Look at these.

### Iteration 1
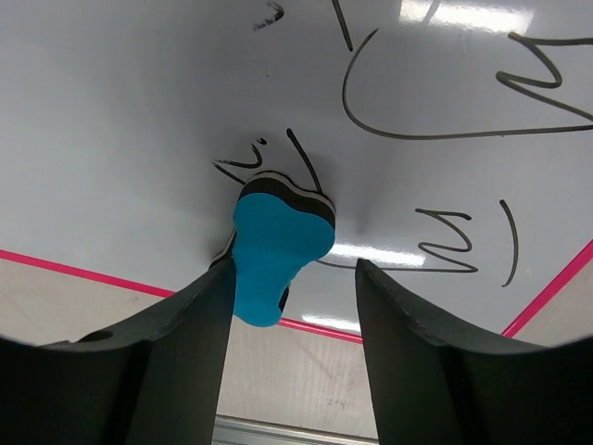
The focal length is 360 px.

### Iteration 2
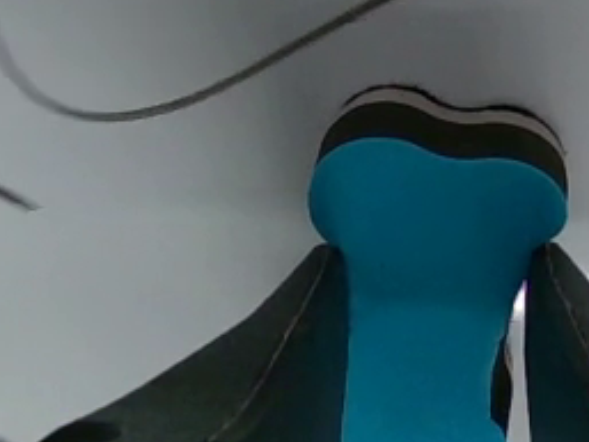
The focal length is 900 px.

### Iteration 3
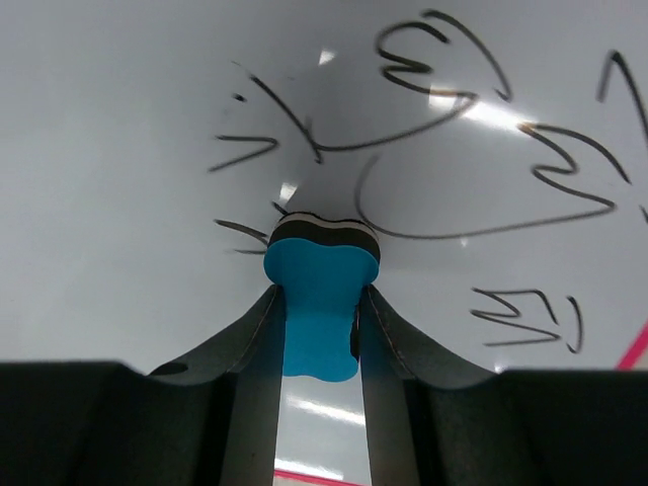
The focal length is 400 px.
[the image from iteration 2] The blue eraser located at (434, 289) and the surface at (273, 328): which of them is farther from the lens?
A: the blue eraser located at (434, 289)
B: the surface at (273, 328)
A
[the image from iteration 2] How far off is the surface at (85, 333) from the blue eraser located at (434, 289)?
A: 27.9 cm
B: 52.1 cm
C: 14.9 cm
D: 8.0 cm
D
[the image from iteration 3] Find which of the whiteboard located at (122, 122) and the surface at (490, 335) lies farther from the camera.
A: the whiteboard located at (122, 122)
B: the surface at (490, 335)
B
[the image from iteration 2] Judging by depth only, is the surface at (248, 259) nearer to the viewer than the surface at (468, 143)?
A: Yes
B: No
B
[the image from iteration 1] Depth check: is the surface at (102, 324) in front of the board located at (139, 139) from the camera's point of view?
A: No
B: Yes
A
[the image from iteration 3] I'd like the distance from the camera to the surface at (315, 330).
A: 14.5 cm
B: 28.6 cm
A
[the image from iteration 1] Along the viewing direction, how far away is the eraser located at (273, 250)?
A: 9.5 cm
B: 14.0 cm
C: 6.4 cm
B
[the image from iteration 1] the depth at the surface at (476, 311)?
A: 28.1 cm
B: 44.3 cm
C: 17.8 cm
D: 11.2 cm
C
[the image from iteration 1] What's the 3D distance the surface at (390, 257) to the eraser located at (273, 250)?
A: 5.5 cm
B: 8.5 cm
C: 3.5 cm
A
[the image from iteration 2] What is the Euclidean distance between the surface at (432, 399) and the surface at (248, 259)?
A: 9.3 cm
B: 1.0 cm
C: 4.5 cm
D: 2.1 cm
C
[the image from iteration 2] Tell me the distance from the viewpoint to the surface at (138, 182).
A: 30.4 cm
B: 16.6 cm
B
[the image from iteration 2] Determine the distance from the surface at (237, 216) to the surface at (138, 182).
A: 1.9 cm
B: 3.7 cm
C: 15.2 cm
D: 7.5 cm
A
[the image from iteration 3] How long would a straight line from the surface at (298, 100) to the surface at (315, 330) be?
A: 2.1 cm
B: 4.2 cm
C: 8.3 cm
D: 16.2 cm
C
